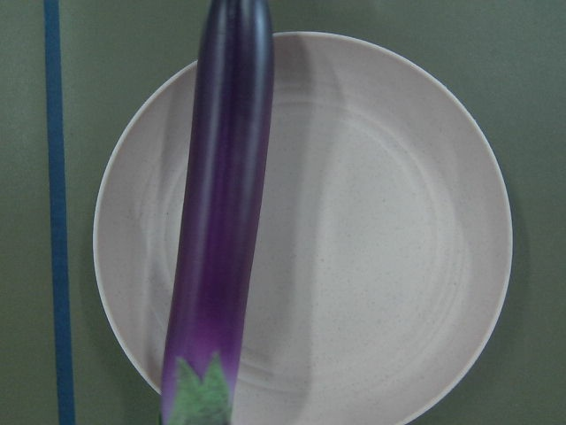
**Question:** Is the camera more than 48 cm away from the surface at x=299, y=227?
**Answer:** No

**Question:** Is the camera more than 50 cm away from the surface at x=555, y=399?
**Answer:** No

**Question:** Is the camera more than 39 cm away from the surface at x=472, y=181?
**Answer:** No

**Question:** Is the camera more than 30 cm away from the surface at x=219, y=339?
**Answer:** No

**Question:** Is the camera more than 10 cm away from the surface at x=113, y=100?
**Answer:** Yes

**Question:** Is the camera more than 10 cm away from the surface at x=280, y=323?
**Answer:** Yes

